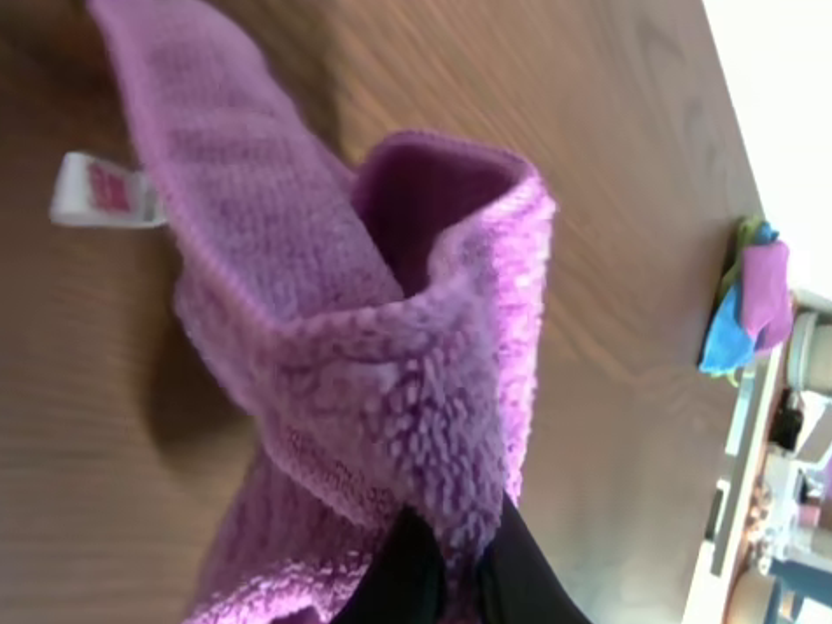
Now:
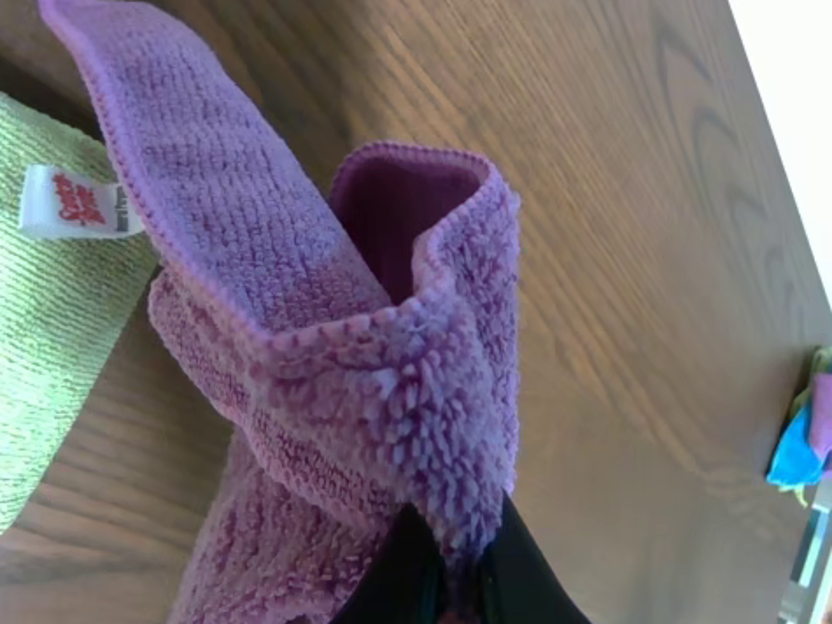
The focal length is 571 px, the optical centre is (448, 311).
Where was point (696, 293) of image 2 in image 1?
[609, 164]
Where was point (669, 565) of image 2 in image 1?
[606, 486]
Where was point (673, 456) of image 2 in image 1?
[599, 368]
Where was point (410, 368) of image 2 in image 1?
moved
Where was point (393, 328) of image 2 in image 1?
moved
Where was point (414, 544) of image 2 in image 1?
on the gripper
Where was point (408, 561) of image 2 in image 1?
on the gripper
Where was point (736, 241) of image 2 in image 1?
[652, 94]
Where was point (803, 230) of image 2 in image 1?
[723, 80]
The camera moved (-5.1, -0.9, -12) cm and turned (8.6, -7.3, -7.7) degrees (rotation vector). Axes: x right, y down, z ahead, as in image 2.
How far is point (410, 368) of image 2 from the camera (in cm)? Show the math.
Match in image 1: it moved, so can't triangulate
Depth: about 8.2 cm
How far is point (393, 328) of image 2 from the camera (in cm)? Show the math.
Match in image 1: it moved, so can't triangulate
Depth: about 8.1 cm
